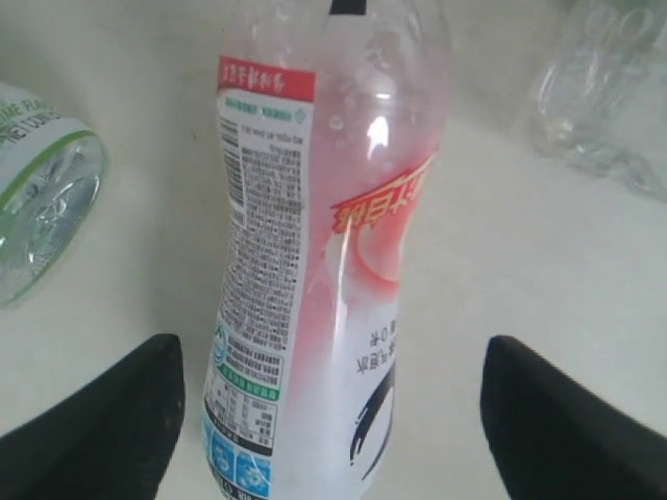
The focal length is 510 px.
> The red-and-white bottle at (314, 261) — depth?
About 13.7 cm.
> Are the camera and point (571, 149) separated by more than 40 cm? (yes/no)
No.
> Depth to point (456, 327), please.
About 21.2 cm.
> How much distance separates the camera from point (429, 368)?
About 21.9 cm.
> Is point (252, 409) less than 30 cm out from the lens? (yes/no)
Yes.
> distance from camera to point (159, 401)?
About 10.3 cm.
